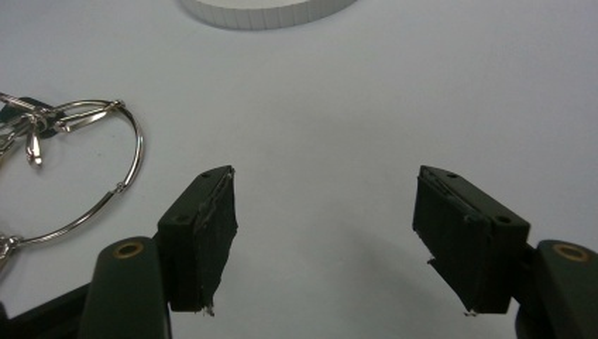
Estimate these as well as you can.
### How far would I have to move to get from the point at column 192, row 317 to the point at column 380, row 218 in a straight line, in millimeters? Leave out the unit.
89

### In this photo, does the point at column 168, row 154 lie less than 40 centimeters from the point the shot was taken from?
Yes.

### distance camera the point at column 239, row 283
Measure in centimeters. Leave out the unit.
12.8

